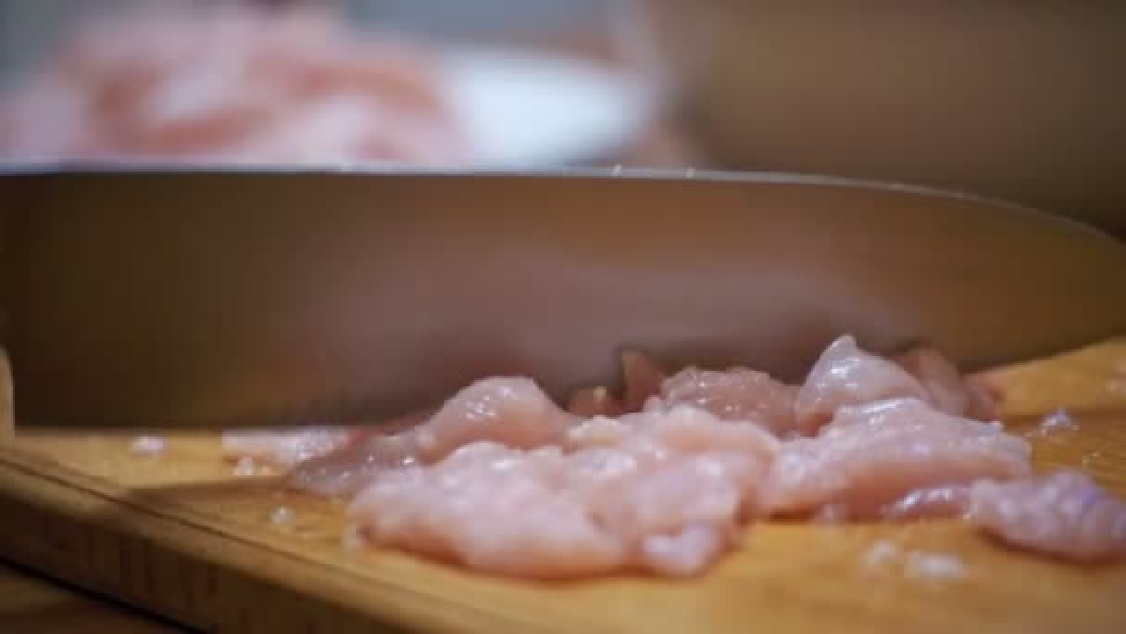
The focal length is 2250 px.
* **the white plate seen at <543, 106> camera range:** 0.732m
